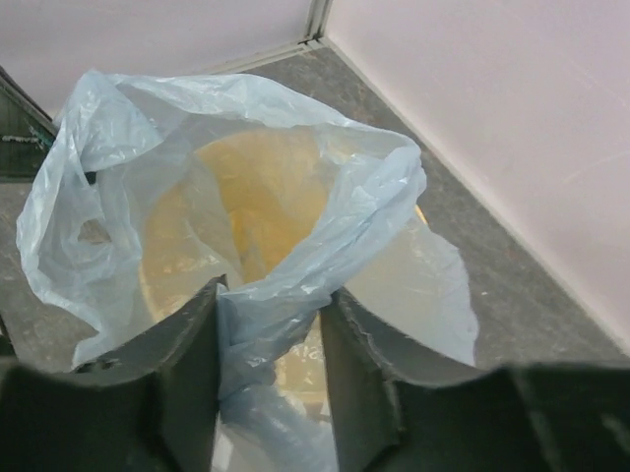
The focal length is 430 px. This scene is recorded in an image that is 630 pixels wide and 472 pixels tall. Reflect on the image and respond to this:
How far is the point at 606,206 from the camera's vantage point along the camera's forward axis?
0.622m

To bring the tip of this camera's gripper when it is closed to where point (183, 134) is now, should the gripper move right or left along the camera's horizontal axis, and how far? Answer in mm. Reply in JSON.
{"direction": "left", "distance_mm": 56}

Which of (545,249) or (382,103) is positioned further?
(382,103)

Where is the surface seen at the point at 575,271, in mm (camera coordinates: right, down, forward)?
(402, 56, 694)

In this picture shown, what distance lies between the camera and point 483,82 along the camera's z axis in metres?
0.685

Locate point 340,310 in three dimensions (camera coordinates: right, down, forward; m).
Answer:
(0.006, 0.019, 0.110)

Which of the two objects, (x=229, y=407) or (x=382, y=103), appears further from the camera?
(x=382, y=103)

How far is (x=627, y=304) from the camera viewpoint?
654 mm

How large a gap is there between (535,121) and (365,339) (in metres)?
0.667

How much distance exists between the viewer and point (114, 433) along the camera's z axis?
5.0cm

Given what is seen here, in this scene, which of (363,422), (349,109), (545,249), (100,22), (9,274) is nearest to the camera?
(363,422)

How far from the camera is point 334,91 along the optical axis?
2.640 feet

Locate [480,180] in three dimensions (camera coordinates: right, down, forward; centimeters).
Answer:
(28.2, -9.5, 75.5)

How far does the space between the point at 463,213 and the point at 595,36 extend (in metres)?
0.287

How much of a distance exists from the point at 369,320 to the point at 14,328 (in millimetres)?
526

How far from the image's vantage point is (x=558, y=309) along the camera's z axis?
668 mm

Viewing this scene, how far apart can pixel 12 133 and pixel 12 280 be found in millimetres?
374

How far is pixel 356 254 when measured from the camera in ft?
0.444

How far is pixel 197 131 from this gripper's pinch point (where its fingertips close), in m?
0.116

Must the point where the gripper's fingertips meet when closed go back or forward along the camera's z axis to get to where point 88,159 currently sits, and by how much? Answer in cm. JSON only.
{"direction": "forward", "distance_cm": 4.9}

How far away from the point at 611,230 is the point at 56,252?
69.2 cm

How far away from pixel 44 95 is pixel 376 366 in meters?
0.775

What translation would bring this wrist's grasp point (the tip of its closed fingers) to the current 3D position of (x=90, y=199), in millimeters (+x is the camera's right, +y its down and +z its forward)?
(-96, -35, 51)

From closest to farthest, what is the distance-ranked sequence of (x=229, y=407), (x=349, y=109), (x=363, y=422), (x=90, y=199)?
1. (x=363, y=422)
2. (x=229, y=407)
3. (x=90, y=199)
4. (x=349, y=109)

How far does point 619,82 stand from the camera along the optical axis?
55.2cm

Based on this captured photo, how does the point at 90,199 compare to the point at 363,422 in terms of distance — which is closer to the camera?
the point at 363,422

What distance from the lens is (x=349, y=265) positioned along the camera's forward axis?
0.441 feet
